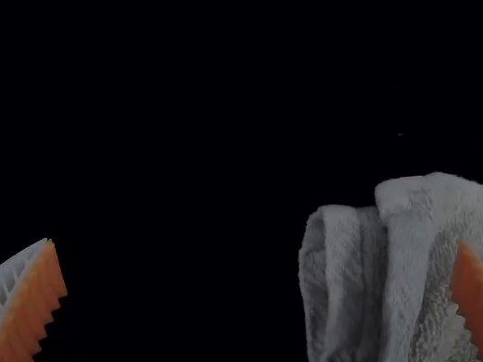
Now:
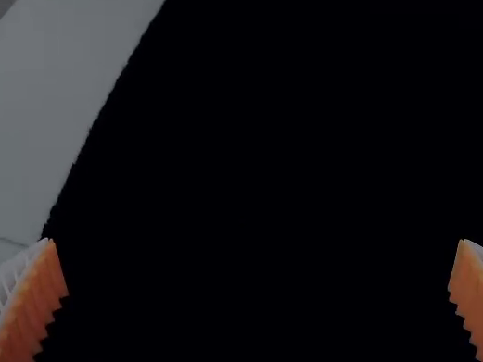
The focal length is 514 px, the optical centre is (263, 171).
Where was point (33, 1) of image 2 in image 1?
out of view
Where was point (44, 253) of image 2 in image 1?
on the gripper
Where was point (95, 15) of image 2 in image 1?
out of view
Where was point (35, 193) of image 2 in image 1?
out of view
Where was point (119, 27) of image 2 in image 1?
out of view
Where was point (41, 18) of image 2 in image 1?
out of view
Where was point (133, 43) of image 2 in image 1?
out of view
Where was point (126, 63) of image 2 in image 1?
out of view
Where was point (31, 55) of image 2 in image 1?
out of view
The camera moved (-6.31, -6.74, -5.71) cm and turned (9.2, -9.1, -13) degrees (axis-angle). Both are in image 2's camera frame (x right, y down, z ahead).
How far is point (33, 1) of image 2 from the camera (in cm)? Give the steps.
Match in image 1: out of view, so can't triangulate
Depth ~ 53.2 cm
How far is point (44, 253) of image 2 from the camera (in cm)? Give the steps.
Match in image 1: it moves with the camera, so can't triangulate
Depth ~ 11.4 cm
